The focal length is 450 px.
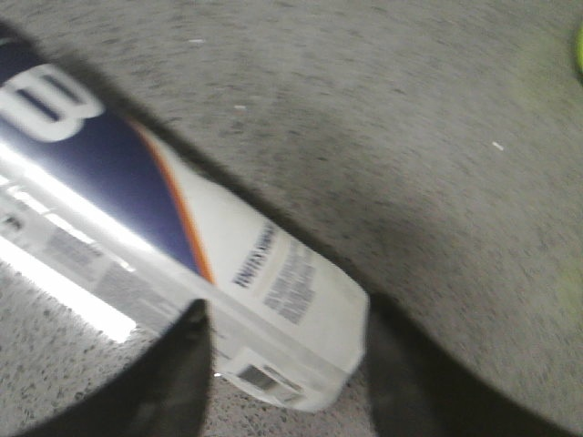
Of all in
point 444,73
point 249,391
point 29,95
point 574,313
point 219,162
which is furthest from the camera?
point 574,313

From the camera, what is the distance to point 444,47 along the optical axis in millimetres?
293

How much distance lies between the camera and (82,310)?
239mm

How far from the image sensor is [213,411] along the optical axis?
25.4cm

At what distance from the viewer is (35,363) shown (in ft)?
0.768

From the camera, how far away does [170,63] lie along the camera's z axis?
25.0cm

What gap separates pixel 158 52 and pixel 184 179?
96 millimetres

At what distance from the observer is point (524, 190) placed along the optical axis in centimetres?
30.6

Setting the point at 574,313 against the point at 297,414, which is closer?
the point at 297,414

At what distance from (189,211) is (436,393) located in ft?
0.442

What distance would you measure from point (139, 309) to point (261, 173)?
0.351ft

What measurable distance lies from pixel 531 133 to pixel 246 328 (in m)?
0.241

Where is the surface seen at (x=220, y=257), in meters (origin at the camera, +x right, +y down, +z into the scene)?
(-0.028, 0.020, 0.186)

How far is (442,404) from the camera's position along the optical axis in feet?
0.227

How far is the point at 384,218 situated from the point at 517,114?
12.0cm

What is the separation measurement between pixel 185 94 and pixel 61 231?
0.358 feet

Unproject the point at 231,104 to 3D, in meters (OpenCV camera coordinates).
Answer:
(-0.033, -0.060, 0.258)

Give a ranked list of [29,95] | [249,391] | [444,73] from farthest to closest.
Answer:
[444,73] > [249,391] > [29,95]

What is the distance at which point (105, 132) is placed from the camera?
182 millimetres

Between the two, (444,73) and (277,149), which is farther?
(444,73)

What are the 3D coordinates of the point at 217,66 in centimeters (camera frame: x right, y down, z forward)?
(-4.1, -8.1, 25.6)

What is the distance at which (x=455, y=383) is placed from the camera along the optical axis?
0.247 ft

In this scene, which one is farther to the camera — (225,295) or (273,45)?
(273,45)
